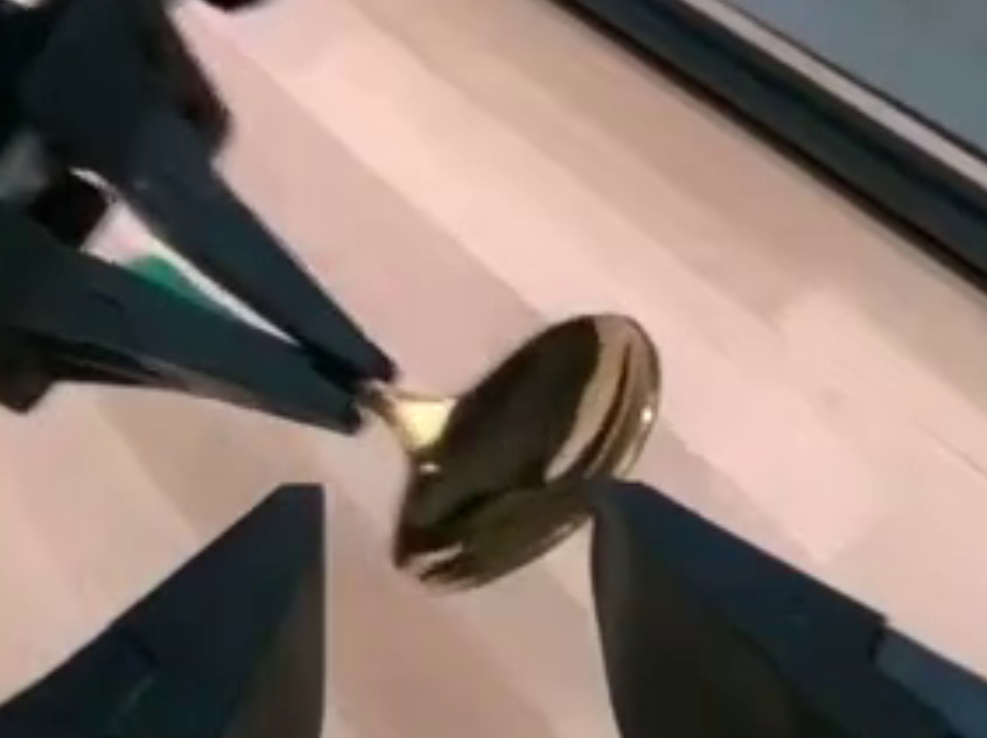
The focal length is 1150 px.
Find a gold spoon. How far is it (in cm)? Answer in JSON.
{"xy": [516, 445], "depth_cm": 15.0}
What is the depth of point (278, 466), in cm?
41.2
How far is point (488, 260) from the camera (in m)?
0.42
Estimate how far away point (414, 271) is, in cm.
42.8
